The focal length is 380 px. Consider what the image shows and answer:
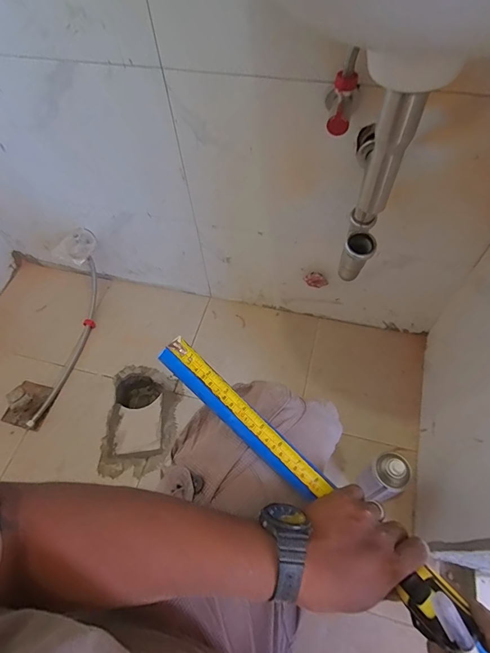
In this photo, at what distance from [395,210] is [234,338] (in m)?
0.485

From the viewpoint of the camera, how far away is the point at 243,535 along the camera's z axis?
305 mm

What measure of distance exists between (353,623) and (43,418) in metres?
0.767

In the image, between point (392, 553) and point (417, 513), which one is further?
point (417, 513)

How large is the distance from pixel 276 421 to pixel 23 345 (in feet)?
2.790

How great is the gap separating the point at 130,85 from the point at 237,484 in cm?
59.2

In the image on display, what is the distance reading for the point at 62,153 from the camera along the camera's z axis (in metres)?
0.765

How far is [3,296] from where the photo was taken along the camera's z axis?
3.531ft

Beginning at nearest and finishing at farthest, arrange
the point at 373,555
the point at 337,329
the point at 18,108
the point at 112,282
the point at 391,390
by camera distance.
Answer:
the point at 373,555
the point at 18,108
the point at 391,390
the point at 337,329
the point at 112,282

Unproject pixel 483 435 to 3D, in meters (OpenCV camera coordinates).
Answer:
(0.342, 0.156, 0.538)

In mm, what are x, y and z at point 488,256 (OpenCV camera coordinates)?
(431, -124, 666)

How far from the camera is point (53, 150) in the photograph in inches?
30.01

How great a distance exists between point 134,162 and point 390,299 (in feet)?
1.988

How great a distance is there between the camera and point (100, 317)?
1.023 m

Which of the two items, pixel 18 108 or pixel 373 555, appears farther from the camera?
pixel 18 108

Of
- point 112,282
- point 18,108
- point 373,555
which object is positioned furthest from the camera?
point 112,282

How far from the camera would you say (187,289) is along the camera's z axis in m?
1.028

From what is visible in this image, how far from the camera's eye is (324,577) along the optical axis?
0.306 meters

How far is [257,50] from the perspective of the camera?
0.501 metres

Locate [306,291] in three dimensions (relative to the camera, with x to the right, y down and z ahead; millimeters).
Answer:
(148, -84, 911)

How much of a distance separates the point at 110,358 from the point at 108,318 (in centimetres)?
12.4

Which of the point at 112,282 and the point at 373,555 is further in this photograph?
the point at 112,282

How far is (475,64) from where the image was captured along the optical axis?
17.36 inches
